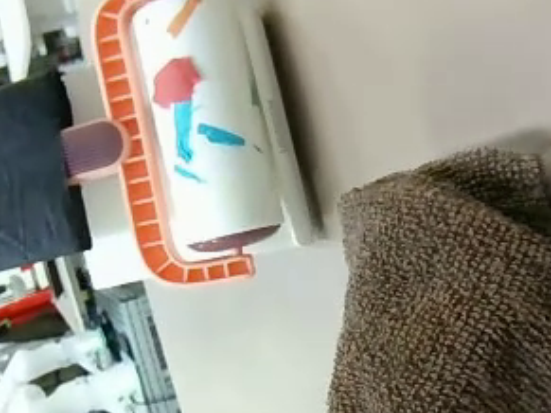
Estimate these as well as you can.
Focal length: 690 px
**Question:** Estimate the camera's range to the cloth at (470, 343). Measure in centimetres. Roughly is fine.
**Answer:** about 12 centimetres

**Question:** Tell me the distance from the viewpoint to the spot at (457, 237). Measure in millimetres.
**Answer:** about 125 millimetres

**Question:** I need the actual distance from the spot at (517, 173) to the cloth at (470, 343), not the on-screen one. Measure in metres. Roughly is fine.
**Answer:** about 0.05 metres

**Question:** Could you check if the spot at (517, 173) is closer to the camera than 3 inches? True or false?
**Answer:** false

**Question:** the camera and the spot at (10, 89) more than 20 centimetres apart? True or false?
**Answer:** true

